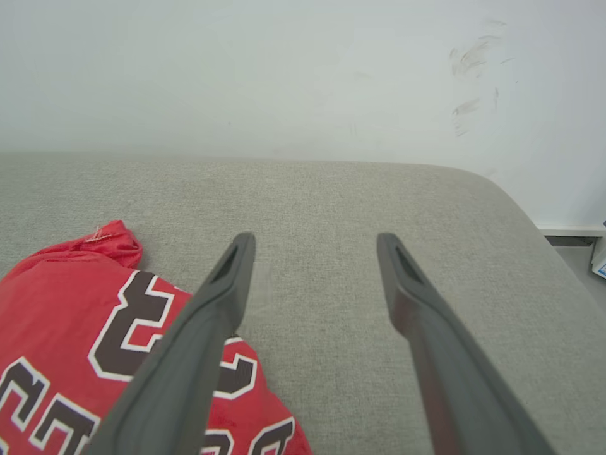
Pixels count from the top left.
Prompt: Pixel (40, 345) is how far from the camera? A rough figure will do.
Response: 157 mm.

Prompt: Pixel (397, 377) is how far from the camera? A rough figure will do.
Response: 215 mm.

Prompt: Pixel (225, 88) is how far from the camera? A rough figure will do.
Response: 542 mm.

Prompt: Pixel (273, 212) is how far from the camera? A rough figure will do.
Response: 333 mm.

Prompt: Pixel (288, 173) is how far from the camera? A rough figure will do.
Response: 406 mm.

